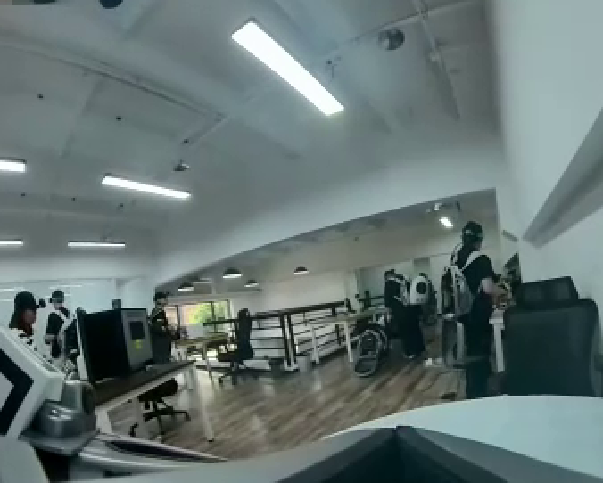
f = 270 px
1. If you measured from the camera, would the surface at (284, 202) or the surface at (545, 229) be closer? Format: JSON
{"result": "surface at (545, 229)"}
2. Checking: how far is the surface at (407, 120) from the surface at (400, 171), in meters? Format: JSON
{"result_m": 0.70}
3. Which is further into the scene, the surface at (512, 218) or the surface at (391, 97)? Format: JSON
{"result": "surface at (391, 97)"}
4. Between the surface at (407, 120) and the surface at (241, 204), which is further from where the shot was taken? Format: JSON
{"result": "surface at (241, 204)"}
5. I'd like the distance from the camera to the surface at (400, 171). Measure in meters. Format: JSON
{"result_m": 3.36}
